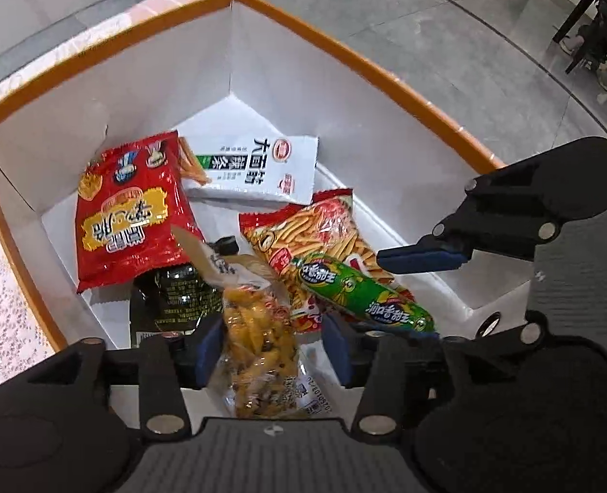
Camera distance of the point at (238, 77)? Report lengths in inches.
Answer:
11 inches
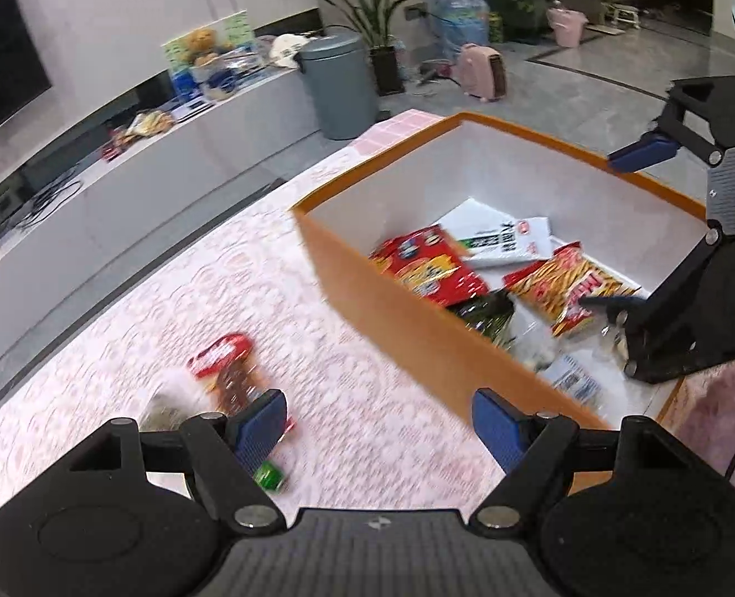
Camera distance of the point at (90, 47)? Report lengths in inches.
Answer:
41 inches
